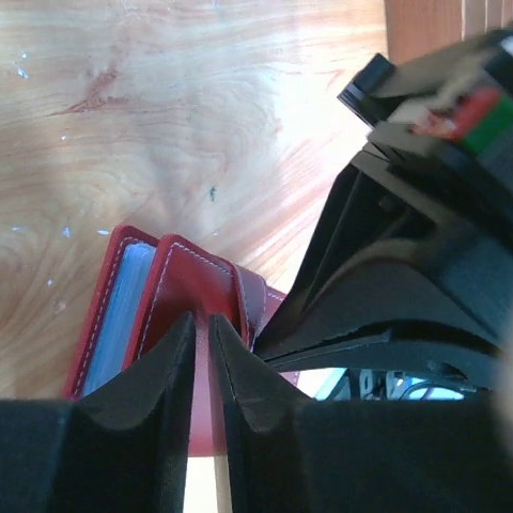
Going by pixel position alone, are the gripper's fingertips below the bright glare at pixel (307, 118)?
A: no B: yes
B

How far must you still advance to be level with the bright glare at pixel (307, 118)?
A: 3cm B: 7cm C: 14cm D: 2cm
C

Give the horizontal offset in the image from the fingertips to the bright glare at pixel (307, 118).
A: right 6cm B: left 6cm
A

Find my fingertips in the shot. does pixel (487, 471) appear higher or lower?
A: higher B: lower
B

